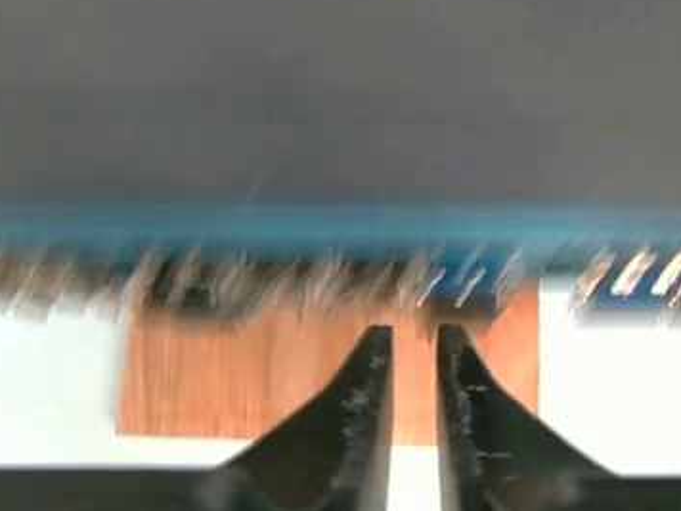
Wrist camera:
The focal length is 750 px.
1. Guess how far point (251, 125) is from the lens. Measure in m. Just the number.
0.108
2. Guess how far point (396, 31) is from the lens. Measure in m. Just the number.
0.110
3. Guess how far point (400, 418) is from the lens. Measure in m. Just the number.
0.388
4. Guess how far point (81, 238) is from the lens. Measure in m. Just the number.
0.110
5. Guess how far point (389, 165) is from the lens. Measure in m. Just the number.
0.106
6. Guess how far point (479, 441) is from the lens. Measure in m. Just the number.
0.087
